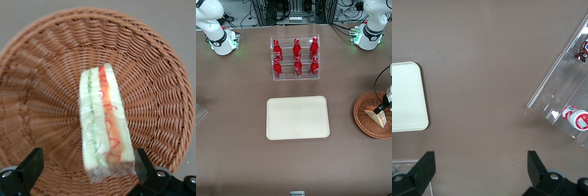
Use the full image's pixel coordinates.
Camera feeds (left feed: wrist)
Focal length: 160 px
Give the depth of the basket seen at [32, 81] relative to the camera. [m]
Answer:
0.26 m
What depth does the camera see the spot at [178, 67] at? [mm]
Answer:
208 mm
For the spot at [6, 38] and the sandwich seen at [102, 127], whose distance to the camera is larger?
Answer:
the spot at [6, 38]
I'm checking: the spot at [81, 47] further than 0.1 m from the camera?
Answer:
yes
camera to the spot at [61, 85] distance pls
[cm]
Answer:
26 cm
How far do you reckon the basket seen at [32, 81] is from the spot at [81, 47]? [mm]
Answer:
95 mm
